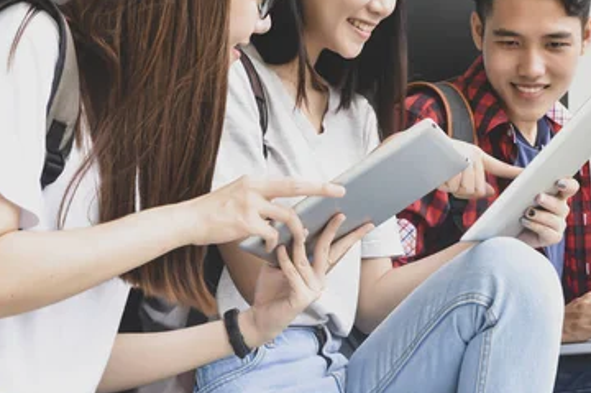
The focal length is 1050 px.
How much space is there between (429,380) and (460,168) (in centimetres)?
35

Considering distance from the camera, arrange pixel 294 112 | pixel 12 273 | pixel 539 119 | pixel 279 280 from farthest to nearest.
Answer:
pixel 539 119, pixel 294 112, pixel 279 280, pixel 12 273

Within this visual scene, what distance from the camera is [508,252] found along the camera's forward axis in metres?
1.39

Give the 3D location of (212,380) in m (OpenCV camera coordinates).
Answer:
(-0.11, 0.24, 1.40)

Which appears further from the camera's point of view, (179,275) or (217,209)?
(179,275)

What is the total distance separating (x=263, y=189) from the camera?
1.08 m

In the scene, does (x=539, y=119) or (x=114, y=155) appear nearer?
(x=114, y=155)

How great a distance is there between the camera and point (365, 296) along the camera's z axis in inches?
69.3

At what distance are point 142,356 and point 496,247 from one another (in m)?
0.49

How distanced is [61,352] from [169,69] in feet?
1.02

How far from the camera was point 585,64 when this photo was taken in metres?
3.50

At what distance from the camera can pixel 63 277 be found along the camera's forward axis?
951 mm

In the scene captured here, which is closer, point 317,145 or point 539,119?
point 317,145

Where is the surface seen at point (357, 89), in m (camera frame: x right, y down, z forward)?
(0.11, -0.19, 1.83)

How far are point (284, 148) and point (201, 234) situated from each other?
0.59m

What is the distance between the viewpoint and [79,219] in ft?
3.62

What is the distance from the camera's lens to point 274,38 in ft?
5.64

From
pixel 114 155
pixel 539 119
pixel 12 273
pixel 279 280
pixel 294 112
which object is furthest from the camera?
pixel 539 119

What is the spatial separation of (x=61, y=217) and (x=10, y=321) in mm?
110

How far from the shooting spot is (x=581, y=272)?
204 centimetres

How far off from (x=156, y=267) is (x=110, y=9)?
0.30m

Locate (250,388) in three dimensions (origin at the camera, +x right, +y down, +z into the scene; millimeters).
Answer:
(-59, 251, 1390)

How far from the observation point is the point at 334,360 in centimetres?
153
